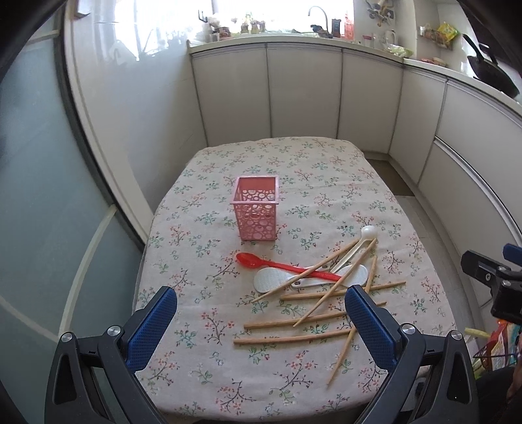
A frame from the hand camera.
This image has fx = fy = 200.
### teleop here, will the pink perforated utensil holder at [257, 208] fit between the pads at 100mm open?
Yes

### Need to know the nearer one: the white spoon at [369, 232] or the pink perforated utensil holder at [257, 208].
pink perforated utensil holder

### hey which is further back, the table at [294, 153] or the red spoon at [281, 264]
table

